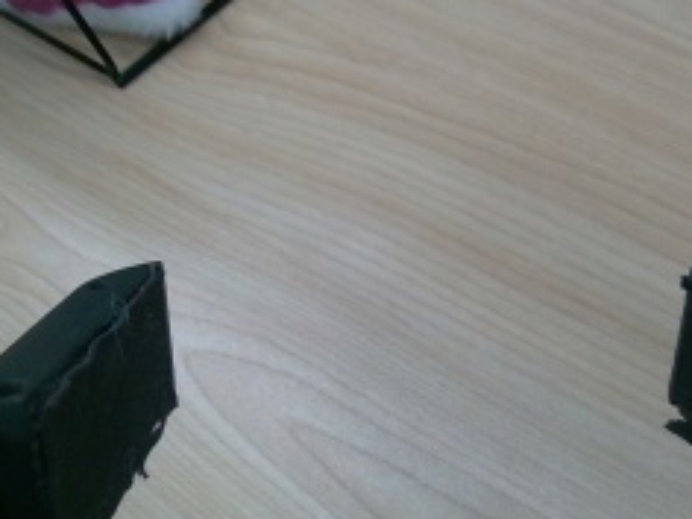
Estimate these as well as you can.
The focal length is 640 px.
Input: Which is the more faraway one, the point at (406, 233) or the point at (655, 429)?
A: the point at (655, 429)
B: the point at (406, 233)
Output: B
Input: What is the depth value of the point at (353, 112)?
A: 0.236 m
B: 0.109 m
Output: A
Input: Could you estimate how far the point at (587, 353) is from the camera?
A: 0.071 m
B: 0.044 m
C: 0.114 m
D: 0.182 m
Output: D
